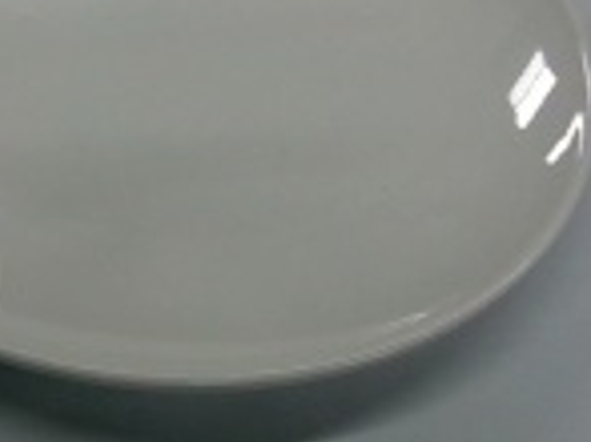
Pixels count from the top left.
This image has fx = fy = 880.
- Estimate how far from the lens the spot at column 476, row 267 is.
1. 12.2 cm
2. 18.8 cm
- 2
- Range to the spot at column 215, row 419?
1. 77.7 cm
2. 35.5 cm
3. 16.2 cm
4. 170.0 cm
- 3
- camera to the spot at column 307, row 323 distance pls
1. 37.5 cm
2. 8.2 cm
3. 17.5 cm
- 3
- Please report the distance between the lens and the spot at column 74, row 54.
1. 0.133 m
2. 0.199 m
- 2
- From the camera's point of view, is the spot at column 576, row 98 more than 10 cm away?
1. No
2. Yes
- 2
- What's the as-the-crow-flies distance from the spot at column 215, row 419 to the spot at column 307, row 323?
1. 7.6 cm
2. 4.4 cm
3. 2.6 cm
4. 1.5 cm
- 3
